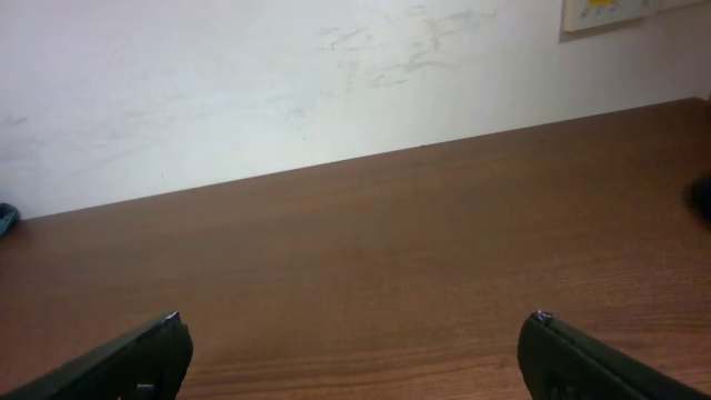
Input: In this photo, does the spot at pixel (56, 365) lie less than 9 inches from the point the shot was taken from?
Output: no
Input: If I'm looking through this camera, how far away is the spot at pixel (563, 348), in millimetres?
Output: 76 millimetres
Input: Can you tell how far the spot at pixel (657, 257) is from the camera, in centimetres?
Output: 31.7 centimetres
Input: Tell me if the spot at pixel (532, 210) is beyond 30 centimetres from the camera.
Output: yes
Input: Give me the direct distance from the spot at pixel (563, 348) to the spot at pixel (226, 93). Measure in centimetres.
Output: 58.6 centimetres
